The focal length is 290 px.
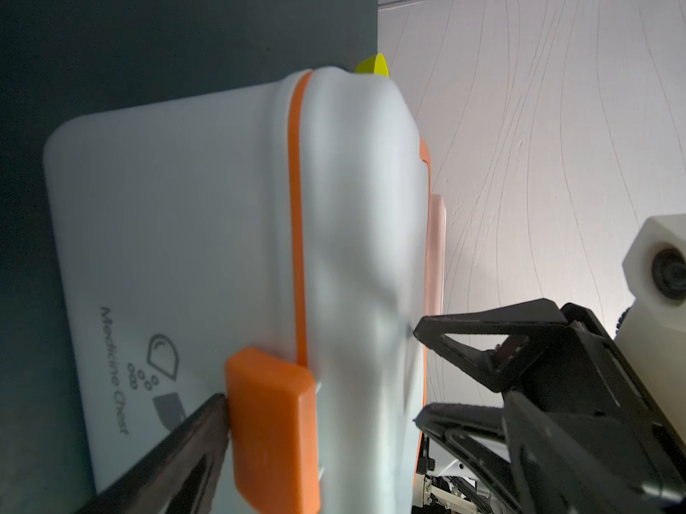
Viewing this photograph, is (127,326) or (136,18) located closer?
(127,326)

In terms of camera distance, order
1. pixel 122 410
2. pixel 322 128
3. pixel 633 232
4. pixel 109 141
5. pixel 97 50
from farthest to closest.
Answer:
pixel 633 232 → pixel 97 50 → pixel 122 410 → pixel 109 141 → pixel 322 128

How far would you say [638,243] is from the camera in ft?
0.373

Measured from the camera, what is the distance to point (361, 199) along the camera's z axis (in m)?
0.079

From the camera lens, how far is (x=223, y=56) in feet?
0.705

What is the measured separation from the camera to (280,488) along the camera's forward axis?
9.2 centimetres

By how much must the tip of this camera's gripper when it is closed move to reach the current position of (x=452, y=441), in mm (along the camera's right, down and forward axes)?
(50, 43, 54)

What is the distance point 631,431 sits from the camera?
0.332 feet

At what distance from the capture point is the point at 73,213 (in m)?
0.113

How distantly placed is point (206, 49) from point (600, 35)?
71.3 centimetres

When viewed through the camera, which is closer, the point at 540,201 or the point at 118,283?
the point at 118,283

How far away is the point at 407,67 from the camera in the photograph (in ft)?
2.071

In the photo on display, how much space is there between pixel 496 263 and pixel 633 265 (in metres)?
0.540

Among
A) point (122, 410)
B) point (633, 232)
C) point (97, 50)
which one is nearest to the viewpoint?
point (122, 410)

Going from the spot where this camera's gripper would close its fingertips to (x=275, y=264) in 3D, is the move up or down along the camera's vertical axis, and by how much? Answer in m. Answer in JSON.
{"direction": "up", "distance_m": 0.046}

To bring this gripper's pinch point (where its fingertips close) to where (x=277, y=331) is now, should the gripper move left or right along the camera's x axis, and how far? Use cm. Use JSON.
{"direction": "left", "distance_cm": 2.8}

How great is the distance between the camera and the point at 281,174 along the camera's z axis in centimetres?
8.0

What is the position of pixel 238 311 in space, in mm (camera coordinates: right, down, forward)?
(-33, 16, 95)

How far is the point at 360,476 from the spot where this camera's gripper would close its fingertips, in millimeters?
22

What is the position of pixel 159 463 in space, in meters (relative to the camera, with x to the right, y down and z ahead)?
(-0.042, 0.044, 0.071)

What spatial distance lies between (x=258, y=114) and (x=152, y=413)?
11.2cm

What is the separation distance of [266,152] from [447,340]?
13.9cm

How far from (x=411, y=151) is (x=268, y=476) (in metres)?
0.112

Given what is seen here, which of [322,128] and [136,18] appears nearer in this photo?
[322,128]

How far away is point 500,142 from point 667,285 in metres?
0.577

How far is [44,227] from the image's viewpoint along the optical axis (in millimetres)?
134

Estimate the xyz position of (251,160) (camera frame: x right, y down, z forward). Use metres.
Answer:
(-0.026, -0.026, 0.083)
